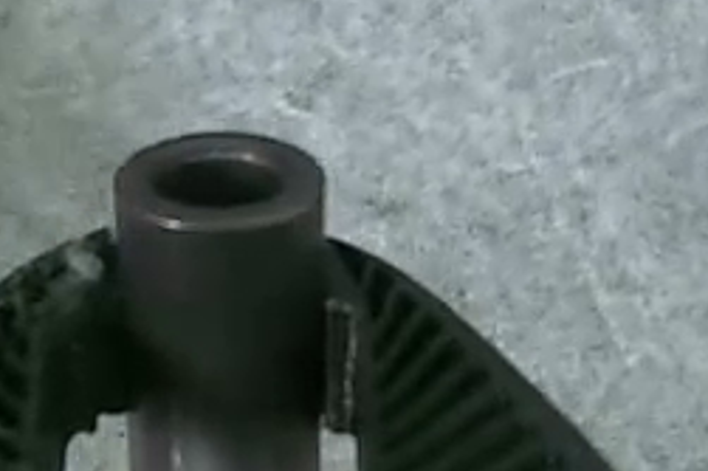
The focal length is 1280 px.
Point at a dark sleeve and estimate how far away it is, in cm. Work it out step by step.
Pixel: (224, 263)
Endpoints: (139, 344), (325, 344)
Size in the image = 325 − 139 = 186 px
Actual size ≈ 1.9 cm
Distance from the camera = focal length × actual size ÷ size in the image = 1280 × 1.9 ÷ 186 = 13.1 cm
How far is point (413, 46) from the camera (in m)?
0.246
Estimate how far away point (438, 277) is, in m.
0.253
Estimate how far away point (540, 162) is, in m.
0.248
